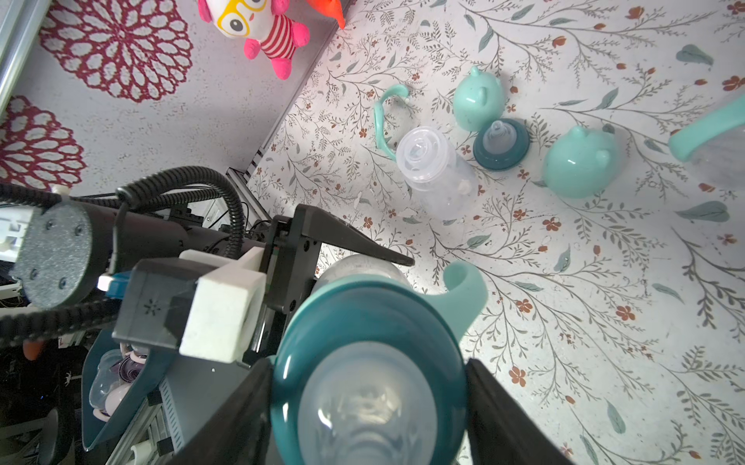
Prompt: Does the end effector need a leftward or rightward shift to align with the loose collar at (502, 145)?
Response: right

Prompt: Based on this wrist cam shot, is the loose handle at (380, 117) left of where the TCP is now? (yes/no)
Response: No.

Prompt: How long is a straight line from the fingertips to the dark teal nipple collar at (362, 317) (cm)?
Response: 2.9

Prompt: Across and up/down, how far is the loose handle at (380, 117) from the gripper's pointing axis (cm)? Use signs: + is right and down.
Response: 1.3, -5.2

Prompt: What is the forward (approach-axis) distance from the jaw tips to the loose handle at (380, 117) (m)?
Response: 0.361

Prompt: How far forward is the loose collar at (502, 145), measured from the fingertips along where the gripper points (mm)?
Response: 278

